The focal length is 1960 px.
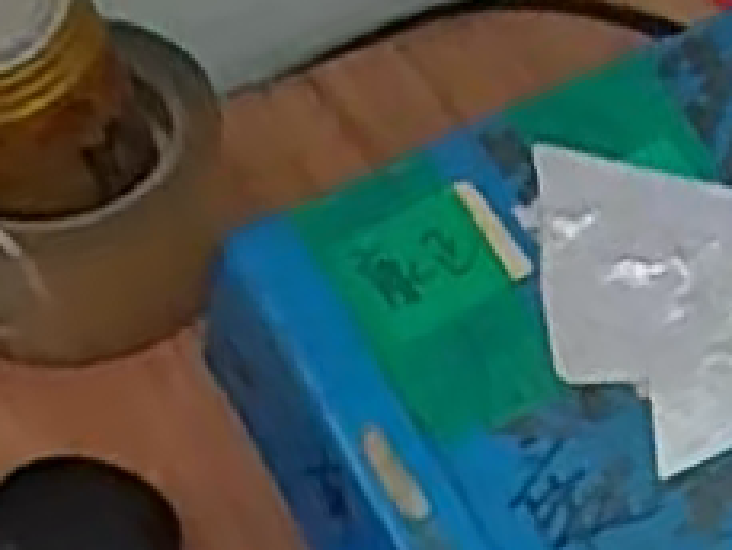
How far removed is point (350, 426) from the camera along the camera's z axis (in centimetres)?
46.7

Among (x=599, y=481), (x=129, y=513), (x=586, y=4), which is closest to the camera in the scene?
(x=599, y=481)

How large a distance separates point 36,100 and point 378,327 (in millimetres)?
150

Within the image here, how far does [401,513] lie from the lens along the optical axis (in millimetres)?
457

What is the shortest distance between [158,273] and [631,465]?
0.678 ft

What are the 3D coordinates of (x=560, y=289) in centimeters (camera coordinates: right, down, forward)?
(4.9, 0.4, 48.5)

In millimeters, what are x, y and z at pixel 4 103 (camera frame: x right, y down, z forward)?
(-103, -49, 572)

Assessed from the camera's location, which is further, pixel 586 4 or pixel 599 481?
pixel 586 4

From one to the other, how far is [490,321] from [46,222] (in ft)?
0.592

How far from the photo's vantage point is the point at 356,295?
0.484m

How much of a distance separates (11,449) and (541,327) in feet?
0.687

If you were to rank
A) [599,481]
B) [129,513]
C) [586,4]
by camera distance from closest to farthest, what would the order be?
1. [599,481]
2. [129,513]
3. [586,4]

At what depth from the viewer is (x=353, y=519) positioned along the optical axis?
18.92 inches

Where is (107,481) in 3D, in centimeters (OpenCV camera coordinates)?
(-7.6, 6.1, 58.2)

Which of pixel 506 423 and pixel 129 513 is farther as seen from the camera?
pixel 129 513

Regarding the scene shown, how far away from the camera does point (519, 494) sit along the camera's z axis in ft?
1.508

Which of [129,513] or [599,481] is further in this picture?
[129,513]

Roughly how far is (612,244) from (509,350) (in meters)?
0.040

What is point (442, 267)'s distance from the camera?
48.7 cm

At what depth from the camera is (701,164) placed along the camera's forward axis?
1.664 ft

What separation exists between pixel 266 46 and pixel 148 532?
0.716 feet

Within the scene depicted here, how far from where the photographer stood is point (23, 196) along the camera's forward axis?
23.82 inches

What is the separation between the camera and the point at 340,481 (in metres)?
0.481
